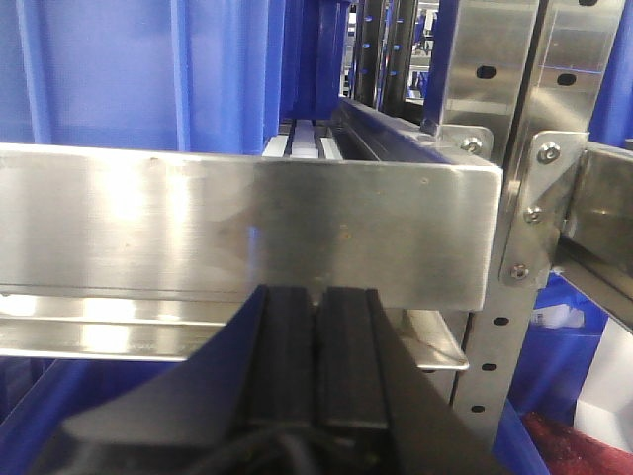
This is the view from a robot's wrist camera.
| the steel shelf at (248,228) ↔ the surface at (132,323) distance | 7.3 cm |
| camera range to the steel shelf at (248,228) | 22.6 cm |
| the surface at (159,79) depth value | 23.8 cm |
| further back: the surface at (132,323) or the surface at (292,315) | the surface at (132,323) |
